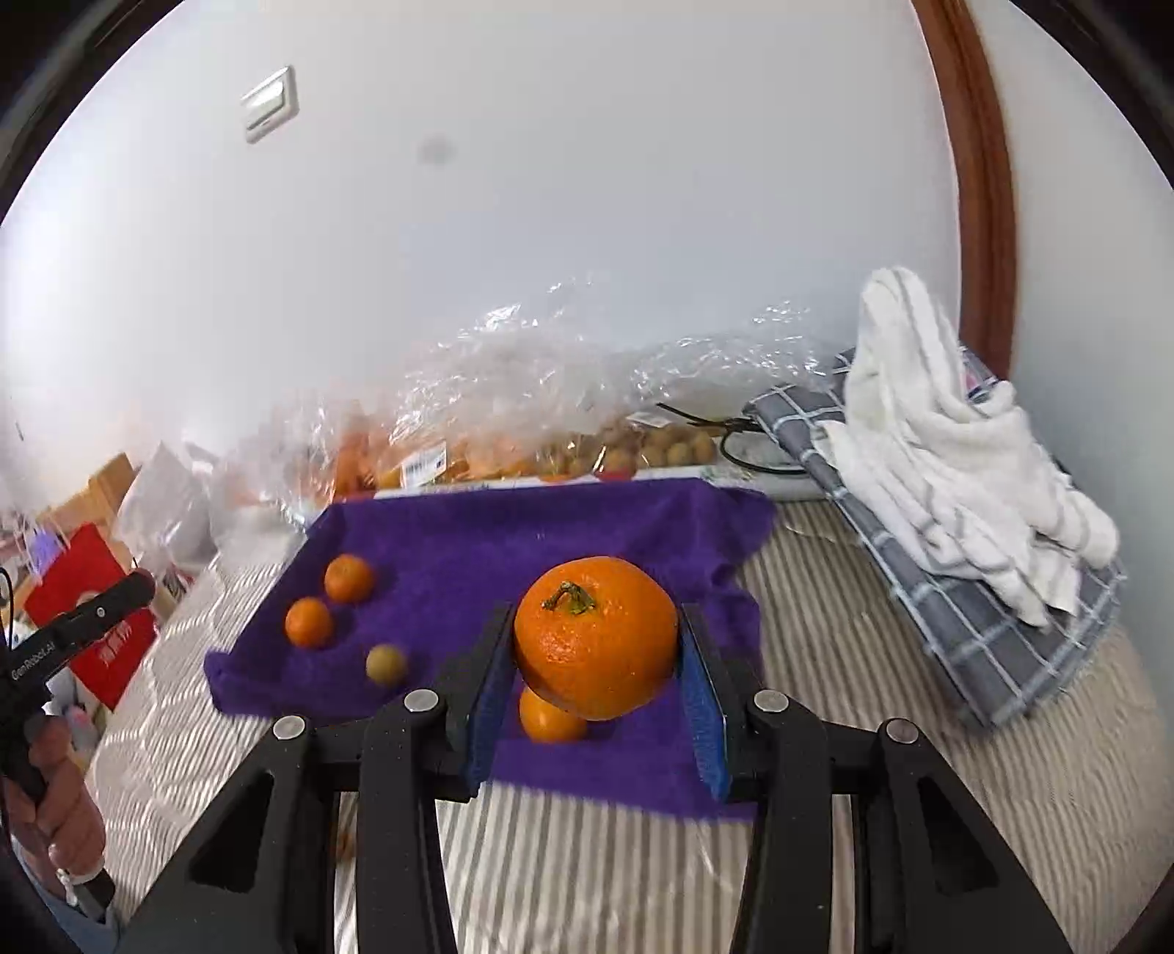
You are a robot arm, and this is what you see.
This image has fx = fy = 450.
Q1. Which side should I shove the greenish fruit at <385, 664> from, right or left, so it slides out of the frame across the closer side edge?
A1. right

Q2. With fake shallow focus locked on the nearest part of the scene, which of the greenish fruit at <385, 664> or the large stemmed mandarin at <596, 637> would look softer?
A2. the greenish fruit

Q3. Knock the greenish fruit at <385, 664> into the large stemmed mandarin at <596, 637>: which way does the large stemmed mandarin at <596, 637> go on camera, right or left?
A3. right

